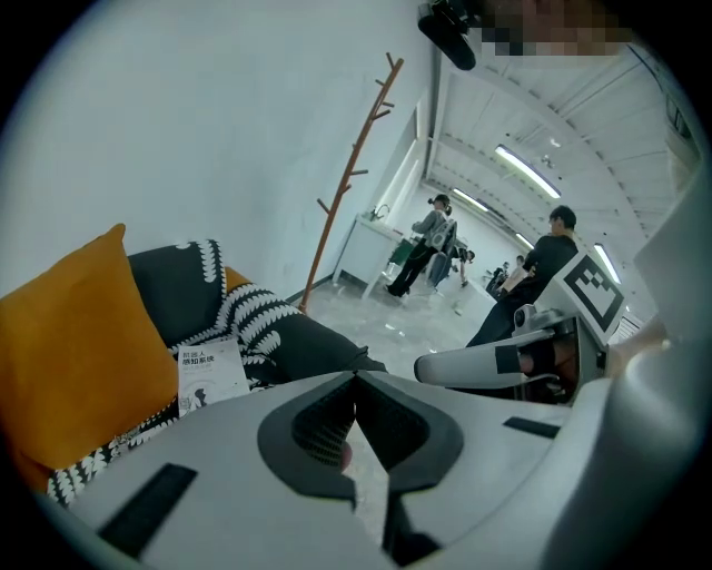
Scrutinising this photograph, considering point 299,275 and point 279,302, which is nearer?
point 279,302

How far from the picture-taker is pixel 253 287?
51.3cm

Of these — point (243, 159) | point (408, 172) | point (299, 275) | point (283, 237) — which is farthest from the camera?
point (408, 172)

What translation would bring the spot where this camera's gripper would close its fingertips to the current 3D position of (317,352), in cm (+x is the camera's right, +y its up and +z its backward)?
(-11.3, -12.7, -32.9)

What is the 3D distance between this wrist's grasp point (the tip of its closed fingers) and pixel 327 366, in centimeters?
36.5

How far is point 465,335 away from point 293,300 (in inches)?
99.15

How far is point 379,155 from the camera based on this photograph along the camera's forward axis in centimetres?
126.9

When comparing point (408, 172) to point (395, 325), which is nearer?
point (395, 325)

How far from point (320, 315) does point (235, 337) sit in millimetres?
900

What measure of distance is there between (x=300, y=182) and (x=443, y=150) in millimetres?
4084

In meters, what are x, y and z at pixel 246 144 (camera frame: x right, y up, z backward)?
(-0.353, 0.461, -0.388)

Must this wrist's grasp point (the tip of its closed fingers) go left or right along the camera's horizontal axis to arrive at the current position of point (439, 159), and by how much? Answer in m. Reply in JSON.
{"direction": "right", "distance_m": 2.116}

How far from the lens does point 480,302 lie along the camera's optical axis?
9.240 ft

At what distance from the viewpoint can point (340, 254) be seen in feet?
5.988

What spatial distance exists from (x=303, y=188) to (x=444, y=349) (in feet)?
6.667

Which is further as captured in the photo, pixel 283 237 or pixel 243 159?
pixel 283 237

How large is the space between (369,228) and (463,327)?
2271 mm

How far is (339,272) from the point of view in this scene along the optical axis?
1902 millimetres

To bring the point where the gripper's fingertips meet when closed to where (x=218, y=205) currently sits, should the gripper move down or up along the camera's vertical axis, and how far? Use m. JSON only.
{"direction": "up", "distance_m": 0.323}

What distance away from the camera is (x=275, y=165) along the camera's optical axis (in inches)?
21.25

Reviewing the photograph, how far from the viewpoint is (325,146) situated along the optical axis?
69.7 cm

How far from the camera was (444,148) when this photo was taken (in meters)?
2.838

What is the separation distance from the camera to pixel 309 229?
103.0 centimetres

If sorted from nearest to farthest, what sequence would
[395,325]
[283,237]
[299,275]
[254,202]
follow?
[254,202]
[283,237]
[299,275]
[395,325]

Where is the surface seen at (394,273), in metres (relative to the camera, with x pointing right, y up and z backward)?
(0.676, 0.236, -2.902)

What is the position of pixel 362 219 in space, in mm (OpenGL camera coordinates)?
(63, 677, -1632)

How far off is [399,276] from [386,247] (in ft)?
2.371
